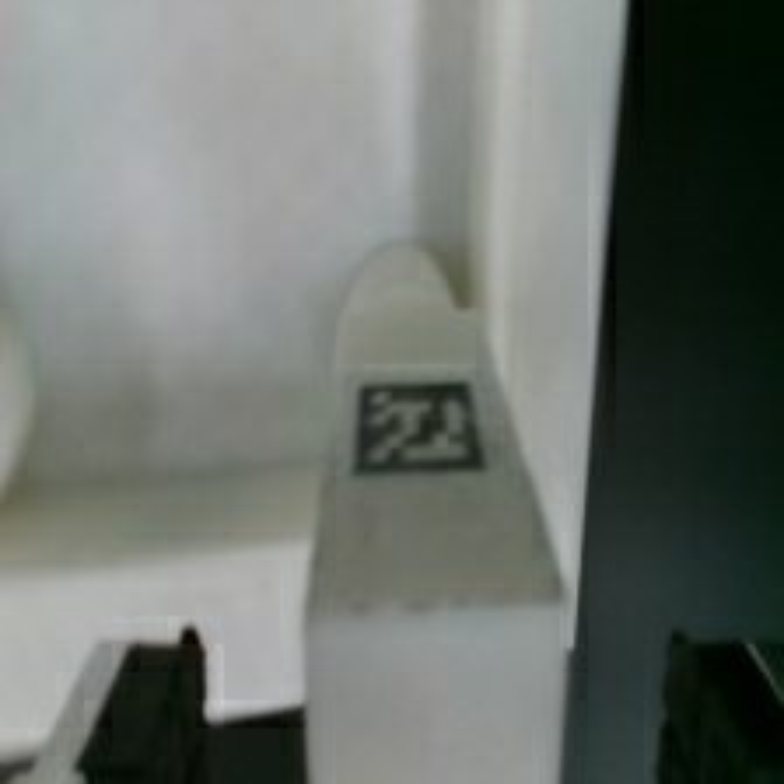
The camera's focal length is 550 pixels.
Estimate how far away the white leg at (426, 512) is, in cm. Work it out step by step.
Real size ≈ 3.2 cm
Edge pixels: (320, 512), (540, 512)
Size in the image = 540 - 320 = 220 px
Depth = focal length × real size / size in the image = 550 × 3.2 / 220 = 8.0 cm
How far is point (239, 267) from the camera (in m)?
0.148
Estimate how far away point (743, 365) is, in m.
0.172
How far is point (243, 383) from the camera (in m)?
0.154
